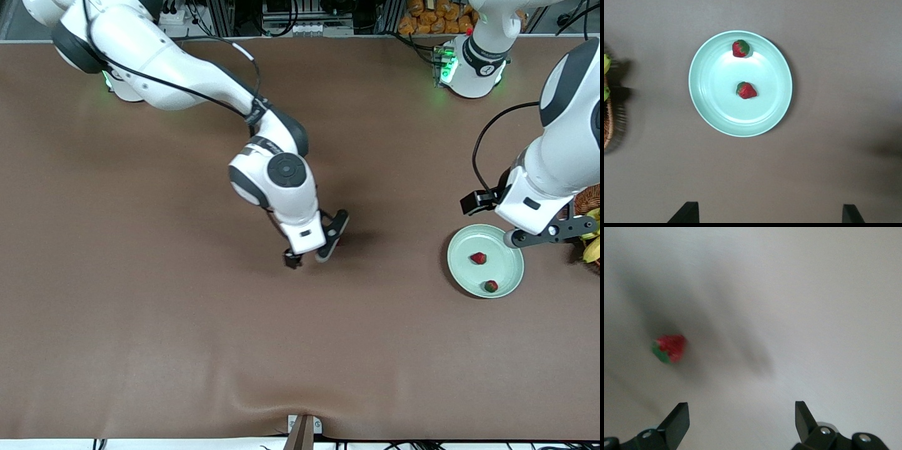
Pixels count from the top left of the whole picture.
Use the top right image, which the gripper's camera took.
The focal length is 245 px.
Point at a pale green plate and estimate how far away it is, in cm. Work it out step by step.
Position in the image: (718, 101)
Edge pixels: (702, 45), (778, 121)
Size in pixels = √((778 − 702)² + (121 − 45)²) = 107 px
Real size ≈ 19.9 cm
Distance from the camera = focal length × real size ÷ size in pixels = 245 × 19.9 ÷ 107 = 45.6 cm
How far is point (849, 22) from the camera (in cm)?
42.9
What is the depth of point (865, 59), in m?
0.443
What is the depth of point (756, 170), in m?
0.530
